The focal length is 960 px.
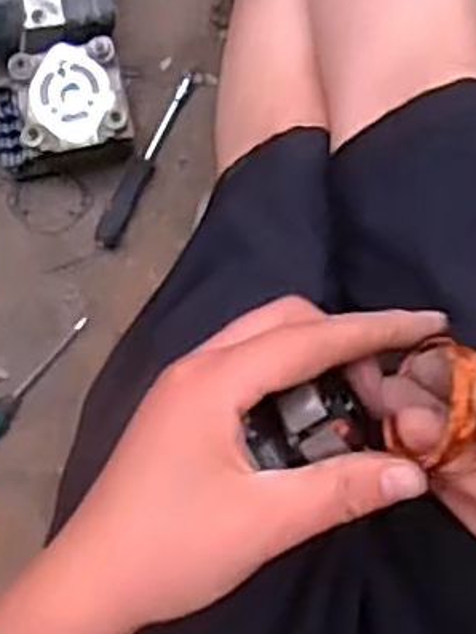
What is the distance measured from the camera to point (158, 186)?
804 millimetres

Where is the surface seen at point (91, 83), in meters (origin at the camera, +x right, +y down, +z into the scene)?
(-0.113, -0.181, 0.735)

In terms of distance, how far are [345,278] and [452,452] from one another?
23.4 cm

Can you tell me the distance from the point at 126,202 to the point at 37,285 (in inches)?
4.10

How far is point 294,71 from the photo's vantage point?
0.630 meters

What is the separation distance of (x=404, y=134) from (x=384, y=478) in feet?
0.855

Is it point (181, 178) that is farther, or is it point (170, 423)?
point (181, 178)

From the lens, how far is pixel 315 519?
314mm

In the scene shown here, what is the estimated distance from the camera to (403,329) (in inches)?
13.00

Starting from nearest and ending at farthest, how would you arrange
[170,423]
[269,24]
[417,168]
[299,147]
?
[170,423], [417,168], [299,147], [269,24]

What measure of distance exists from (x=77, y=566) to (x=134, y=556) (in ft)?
0.064

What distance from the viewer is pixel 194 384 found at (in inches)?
12.27

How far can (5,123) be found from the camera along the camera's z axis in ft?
2.550

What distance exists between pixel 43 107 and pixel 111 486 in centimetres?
48.3

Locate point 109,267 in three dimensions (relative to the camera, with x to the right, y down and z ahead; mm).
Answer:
(-109, -42, 812)

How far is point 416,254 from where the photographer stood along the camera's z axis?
514mm

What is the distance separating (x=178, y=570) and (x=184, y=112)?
1.820ft

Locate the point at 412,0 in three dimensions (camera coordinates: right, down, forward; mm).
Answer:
(104, -188, 572)

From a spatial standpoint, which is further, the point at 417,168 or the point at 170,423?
the point at 417,168

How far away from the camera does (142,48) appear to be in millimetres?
819

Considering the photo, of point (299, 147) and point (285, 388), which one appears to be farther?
point (299, 147)

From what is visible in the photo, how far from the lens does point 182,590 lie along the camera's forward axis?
0.311 m

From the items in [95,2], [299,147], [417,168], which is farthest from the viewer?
[95,2]
